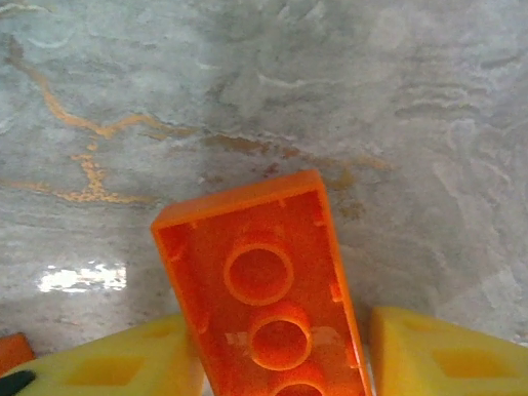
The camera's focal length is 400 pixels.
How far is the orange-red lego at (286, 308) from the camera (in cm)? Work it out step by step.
Real size ≈ 3.1 cm
Opposite edges: (192, 332), (347, 294)
Apparent size = √((347 - 192)² + (332 - 294)²) = 160 px
Depth = focal length · real size / apparent size = 400 · 3.1 / 160 = 7.8 cm
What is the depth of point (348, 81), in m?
0.08
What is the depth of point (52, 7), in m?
0.07
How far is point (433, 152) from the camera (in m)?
0.08
